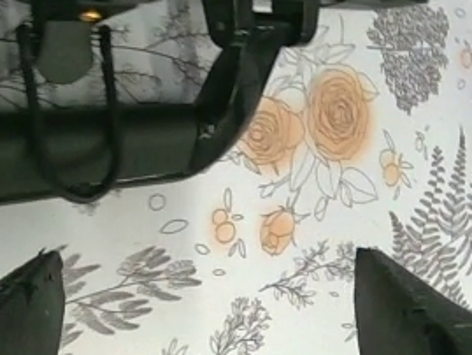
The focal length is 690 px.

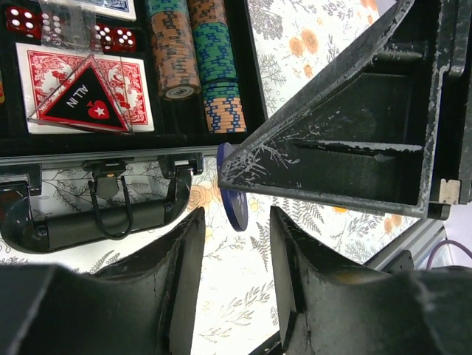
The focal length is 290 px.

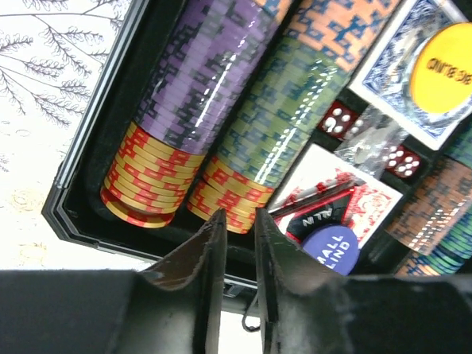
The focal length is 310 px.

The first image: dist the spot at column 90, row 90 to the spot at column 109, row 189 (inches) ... 1.5
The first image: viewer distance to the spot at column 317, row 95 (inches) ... 11.1
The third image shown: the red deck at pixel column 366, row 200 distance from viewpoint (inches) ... 8.4
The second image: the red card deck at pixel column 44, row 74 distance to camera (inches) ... 8.1
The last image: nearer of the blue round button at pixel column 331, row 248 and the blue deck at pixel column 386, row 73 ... blue deck
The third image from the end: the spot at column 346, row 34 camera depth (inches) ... 11.5
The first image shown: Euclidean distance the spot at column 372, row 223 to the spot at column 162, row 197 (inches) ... 4.4
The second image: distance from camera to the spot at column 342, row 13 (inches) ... 20.6
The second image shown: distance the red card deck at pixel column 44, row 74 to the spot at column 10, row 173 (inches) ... 3.1
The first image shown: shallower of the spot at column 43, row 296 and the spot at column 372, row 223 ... spot at column 43, row 296
